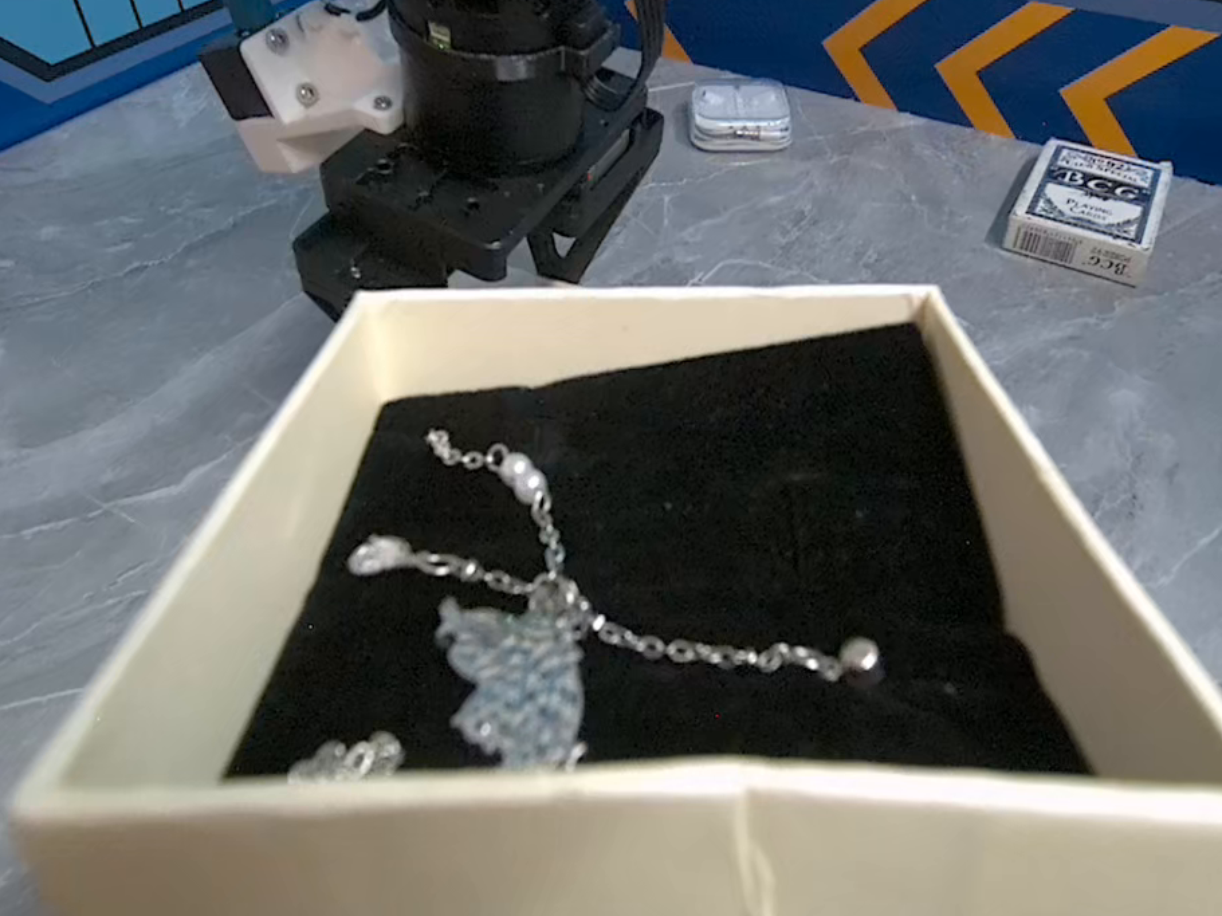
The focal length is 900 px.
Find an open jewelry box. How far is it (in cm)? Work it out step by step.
Location: (653, 912)
Endpoints: (85, 698), (1217, 690)
Span in pixels = √((1217 - 85)² + (698 - 690)²) = 1132 px
Physical span ≈ 8.1 cm
Distance from the camera = focal length · physical span / span in pixels = 900 · 8.1 / 1132 = 6.4 cm
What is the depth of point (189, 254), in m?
0.452
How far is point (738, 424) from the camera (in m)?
0.129
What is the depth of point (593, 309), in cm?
13.7
